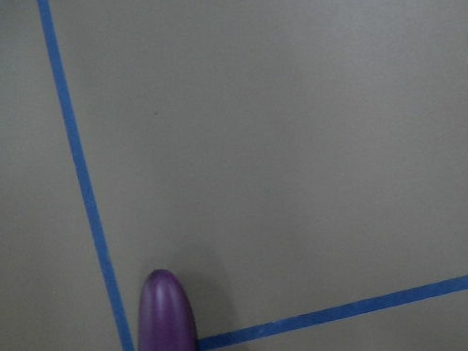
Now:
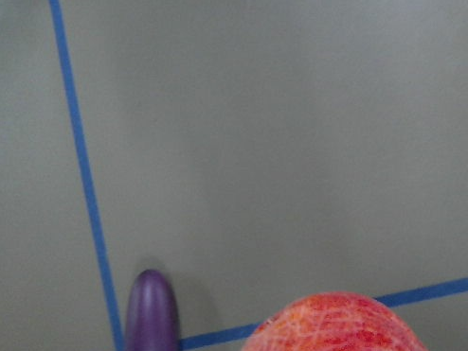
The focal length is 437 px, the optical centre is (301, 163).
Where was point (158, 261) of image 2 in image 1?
[167, 261]
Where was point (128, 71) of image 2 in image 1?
[126, 62]
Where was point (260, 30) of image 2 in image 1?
[267, 20]
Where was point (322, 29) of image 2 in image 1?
[332, 19]
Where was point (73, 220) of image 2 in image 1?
[71, 221]
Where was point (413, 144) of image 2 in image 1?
[427, 135]
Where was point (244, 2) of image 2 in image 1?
out of view
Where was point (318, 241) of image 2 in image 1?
[334, 234]
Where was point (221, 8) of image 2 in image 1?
out of view
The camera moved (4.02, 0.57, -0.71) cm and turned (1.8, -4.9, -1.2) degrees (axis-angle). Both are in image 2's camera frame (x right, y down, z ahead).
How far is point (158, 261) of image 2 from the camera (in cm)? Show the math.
In image 1: (167, 261)
Lens distortion: small
Without the rotation = (167, 261) rotated by (-1.8, 4.9, 1.2) degrees = (204, 271)
Shift in x = 204 - 158 = 46 px
Pixels from centre = 204 - 301 = -97 px
Depth = (focal length * move right - pixels from centre * move ahead) / shift = (437 * 4.02 - (-97) * (-0.71)) / 46 = (1756.74 - 68.87) / 46 = 1687.87 / 46 = 36.7 cm
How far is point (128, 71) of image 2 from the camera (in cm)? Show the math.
In image 1: (126, 62)
Lens distortion: small
Without the rotation = (126, 62) rotated by (-1.8, 4.9, 1.2) degrees = (171, 76)
Shift in x = 171 - 128 = 43 px
Pixels from centre = 171 - 301 = -130 px
Depth = (focal length * move right - pixels from centre * move ahead) / shift = (437 * 4.02 - (-130) * (-0.71)) / 43 = (1756.74 - 92.3) / 43 = 1664.44 / 43 = 38.7 cm
